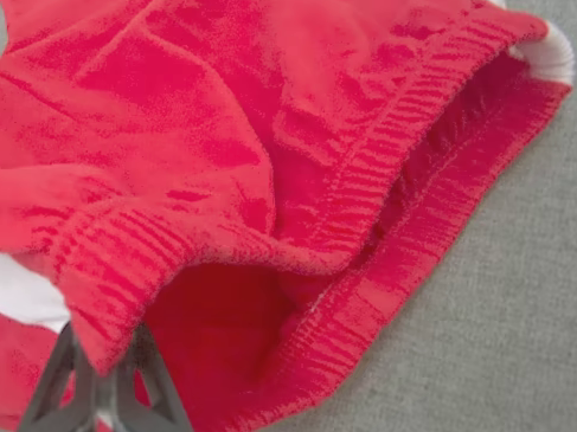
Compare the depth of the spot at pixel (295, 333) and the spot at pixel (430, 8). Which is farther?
The spot at pixel (430, 8).
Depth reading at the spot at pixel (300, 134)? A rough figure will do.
19 centimeters.
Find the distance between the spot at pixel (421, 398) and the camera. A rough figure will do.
16 centimeters.
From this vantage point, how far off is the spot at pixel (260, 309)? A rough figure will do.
17 centimeters.
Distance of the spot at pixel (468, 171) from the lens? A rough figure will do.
19 centimeters.
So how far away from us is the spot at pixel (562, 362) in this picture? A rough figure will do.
16 centimeters.
